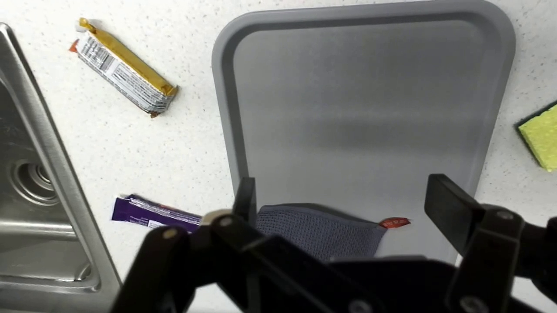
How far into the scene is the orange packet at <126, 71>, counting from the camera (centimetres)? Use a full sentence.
The orange packet at <126, 71> has a depth from the camera of 34.9 centimetres.
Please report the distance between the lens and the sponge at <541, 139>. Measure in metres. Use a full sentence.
Relative to the camera, the sponge at <541, 139> sits at a depth of 0.347 metres.
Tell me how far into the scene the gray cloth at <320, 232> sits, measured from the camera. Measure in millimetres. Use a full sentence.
In camera coordinates, the gray cloth at <320, 232> has a depth of 420 millimetres.
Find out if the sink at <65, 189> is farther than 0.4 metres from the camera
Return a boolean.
true
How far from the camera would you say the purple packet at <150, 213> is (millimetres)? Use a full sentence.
The purple packet at <150, 213> is at a depth of 462 millimetres.
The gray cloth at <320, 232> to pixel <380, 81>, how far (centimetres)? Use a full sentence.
The distance of the gray cloth at <320, 232> from pixel <380, 81> is about 20.6 centimetres.
